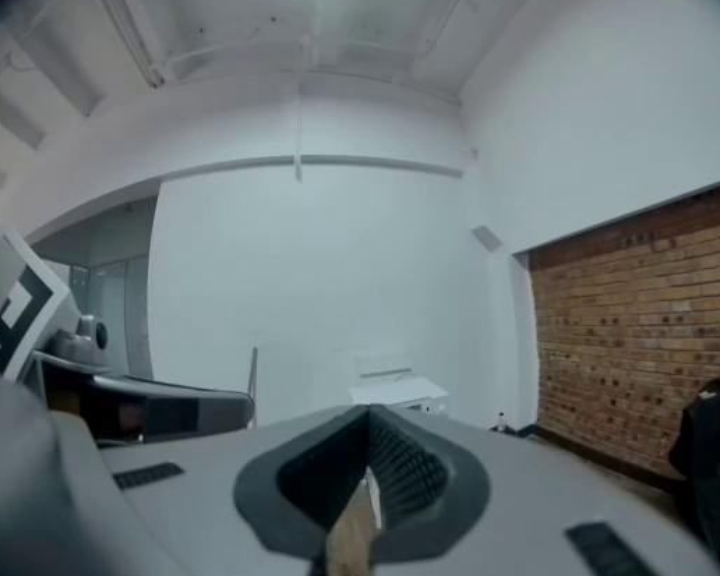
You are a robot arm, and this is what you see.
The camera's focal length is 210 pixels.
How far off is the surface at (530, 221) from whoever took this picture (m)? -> Close to 1.088 meters.
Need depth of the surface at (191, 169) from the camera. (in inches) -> That's 43.8 inches.
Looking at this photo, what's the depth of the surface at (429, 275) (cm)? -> The surface at (429, 275) sits about 131.7 centimeters away.
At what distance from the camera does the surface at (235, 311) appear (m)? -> Its depth is about 1.099 meters.
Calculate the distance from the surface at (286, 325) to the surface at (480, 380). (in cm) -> ~134.4 centimeters
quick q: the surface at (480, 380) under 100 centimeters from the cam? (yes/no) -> no
